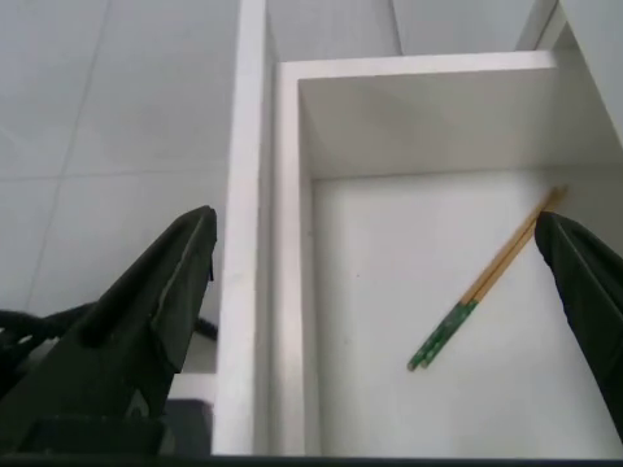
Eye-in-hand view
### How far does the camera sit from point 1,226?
Roughly 92.7 centimetres.

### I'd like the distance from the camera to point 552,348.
It's roughly 34.5 centimetres from the lens.

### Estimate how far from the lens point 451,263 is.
Roughly 38.5 centimetres.

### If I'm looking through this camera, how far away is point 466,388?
The depth is 33.7 centimetres.

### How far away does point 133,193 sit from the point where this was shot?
Point 133,193 sits about 92.0 centimetres away.

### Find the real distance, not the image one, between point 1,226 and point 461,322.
Estimated: 95.9 centimetres.

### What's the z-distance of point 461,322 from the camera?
About 35.9 centimetres from the camera.

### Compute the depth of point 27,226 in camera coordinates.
Approximately 91.8 centimetres.

